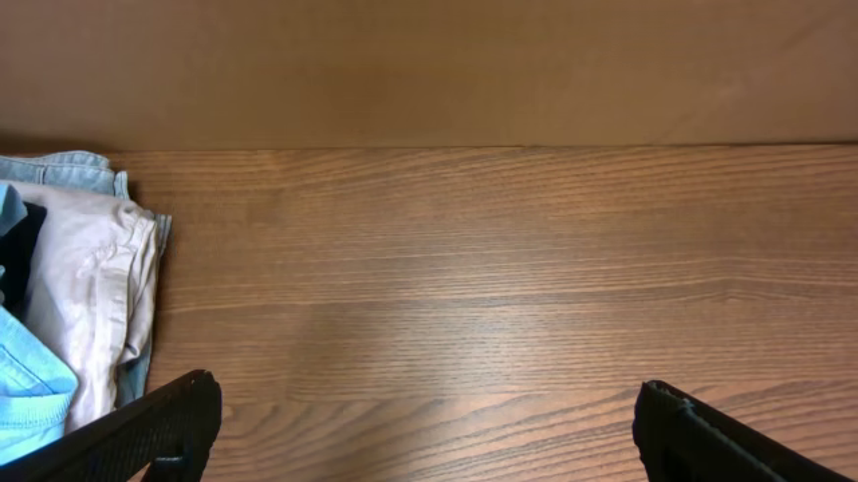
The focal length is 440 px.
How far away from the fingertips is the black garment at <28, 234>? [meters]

0.388 m

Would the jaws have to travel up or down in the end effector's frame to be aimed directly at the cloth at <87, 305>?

down

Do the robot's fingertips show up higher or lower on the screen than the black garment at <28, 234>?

lower

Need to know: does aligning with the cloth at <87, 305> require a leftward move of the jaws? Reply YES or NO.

YES

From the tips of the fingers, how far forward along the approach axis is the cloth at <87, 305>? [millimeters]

191 mm

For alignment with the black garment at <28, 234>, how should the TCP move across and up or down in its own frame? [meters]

left 0.307 m; down 0.068 m

